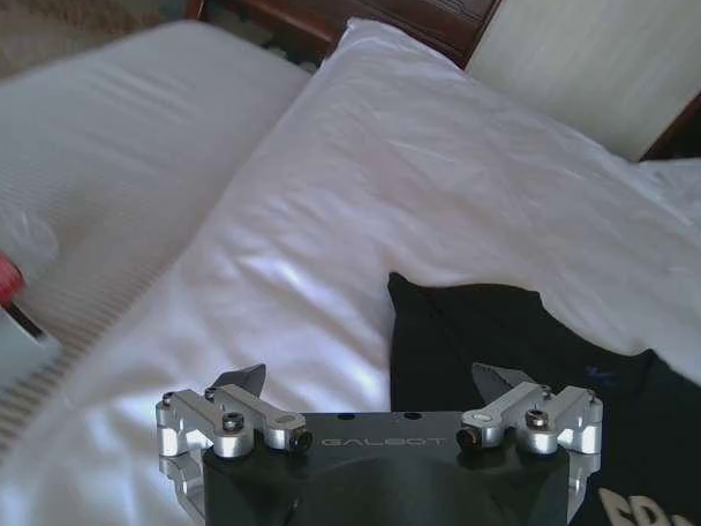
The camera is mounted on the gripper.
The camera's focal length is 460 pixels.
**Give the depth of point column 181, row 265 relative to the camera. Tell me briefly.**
The depth of point column 181, row 265 is 0.423 m.

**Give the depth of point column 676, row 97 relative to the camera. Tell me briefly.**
The depth of point column 676, row 97 is 3.091 m.

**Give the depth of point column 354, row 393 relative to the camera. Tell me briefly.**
The depth of point column 354, row 393 is 0.332 m.

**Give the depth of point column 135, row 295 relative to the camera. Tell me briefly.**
The depth of point column 135, row 295 is 0.526 m.

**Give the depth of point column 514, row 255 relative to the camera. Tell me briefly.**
The depth of point column 514, row 255 is 0.577 m.

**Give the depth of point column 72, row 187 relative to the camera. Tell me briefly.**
The depth of point column 72, row 187 is 0.616 m.

